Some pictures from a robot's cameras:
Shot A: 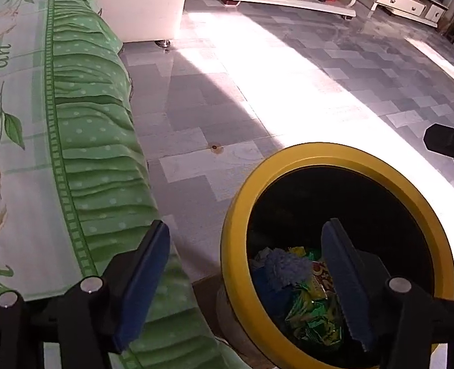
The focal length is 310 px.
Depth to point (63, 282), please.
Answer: About 21.5 centimeters
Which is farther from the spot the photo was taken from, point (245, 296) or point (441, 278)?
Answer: Point (441, 278)
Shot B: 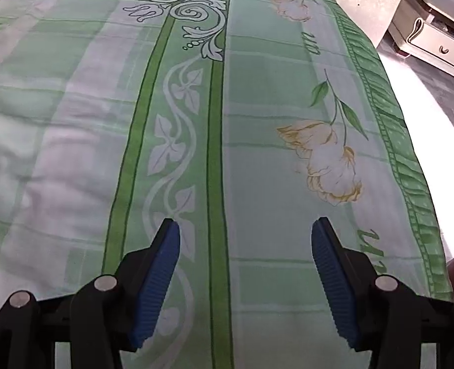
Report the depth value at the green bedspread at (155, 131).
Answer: About 31.6 centimeters
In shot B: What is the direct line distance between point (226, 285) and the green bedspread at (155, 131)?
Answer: About 17.5 centimeters
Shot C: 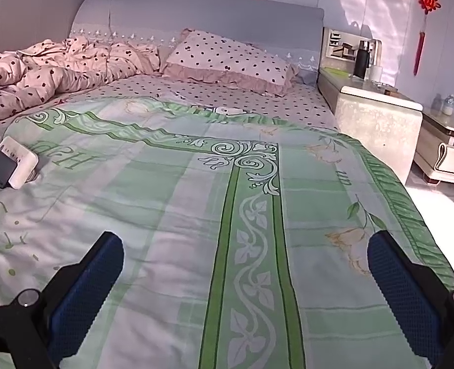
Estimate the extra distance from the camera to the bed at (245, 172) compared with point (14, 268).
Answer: About 33.7 centimeters
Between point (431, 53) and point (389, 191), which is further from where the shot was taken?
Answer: Point (431, 53)
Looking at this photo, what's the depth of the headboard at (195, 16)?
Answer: About 196.4 centimeters
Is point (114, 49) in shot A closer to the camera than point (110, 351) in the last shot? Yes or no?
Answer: No
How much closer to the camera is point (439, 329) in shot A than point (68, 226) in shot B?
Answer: 17.7 centimeters
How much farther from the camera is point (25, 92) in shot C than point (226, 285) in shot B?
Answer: 71.5 centimeters
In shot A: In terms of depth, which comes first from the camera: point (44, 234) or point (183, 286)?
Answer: Point (44, 234)
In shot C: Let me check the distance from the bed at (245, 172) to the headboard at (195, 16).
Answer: About 180.1 centimeters
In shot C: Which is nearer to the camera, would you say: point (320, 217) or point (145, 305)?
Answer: Point (145, 305)
